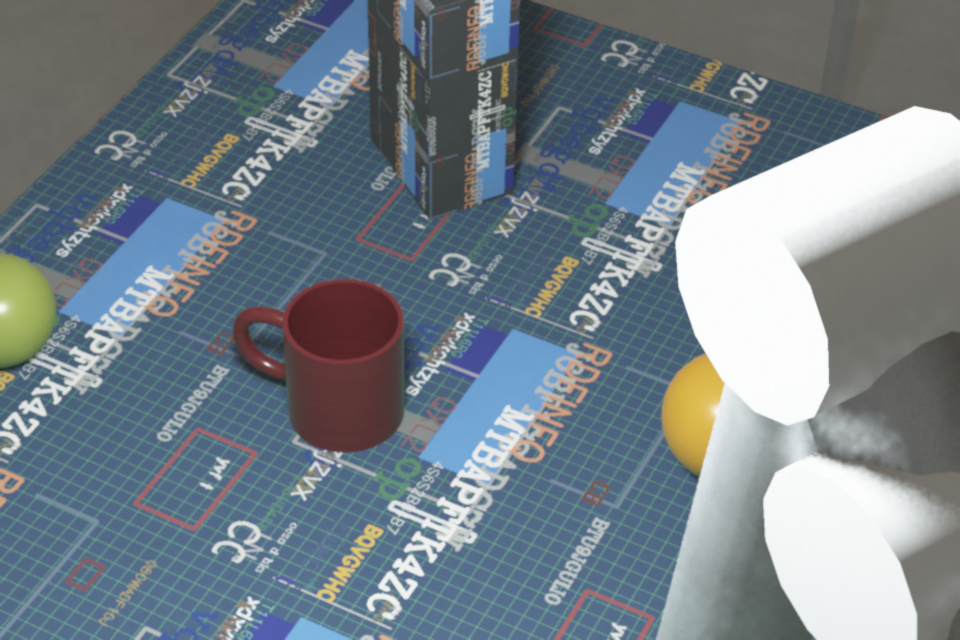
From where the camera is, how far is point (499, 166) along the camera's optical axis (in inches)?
57.52

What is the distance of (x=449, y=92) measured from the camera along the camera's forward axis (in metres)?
1.396

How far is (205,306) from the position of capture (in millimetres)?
1404

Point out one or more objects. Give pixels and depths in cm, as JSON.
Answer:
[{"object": "mug", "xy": [330, 387], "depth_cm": 127.9}]

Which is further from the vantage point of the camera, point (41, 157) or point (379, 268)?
point (41, 157)

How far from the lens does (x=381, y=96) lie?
1.474 meters

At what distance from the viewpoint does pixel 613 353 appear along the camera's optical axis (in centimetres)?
138.0

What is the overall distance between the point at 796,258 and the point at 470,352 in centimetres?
66.0

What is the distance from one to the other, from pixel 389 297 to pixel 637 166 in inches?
10.77

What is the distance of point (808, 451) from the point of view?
0.814m

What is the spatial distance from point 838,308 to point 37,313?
71.1 cm

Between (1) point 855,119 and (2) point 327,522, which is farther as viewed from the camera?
(1) point 855,119

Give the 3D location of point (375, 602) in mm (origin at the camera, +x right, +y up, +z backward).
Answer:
(-58, -157, -1238)

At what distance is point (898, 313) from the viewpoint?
74.3 cm

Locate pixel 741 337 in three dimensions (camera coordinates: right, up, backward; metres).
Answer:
(0.091, -0.006, -0.775)

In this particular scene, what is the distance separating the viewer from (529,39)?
1605mm

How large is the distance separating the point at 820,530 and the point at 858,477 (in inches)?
1.19

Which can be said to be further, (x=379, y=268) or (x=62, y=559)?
(x=379, y=268)
